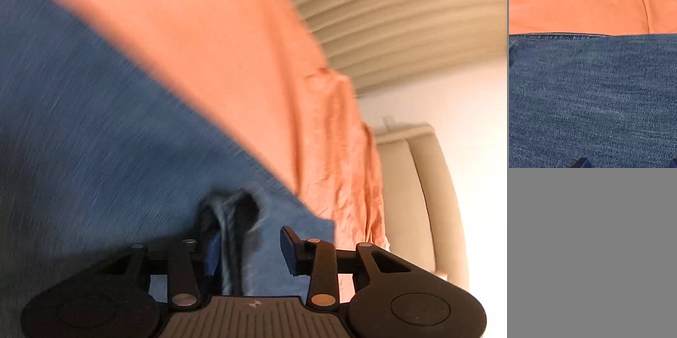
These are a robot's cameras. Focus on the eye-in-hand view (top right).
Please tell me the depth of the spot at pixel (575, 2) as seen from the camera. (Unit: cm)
About 35.4 cm.
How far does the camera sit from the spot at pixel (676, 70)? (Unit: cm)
About 17.0 cm.
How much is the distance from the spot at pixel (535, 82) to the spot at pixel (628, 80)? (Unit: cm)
About 8.5 cm.
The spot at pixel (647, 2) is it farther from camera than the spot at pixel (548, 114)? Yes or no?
Yes.
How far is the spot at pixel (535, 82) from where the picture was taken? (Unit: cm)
About 19.9 cm.
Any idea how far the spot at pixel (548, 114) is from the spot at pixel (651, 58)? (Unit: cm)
About 9.9 cm.
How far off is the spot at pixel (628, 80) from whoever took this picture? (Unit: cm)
About 17.6 cm.
